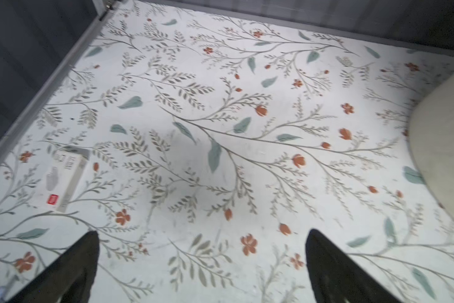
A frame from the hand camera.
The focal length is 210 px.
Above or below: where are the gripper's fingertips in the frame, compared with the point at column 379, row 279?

above

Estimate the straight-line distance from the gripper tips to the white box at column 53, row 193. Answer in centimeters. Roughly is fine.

19 centimeters

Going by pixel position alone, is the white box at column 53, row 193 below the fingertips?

no

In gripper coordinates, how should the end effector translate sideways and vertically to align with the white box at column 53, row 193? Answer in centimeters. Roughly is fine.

15 centimeters to the left, 6 centimeters down

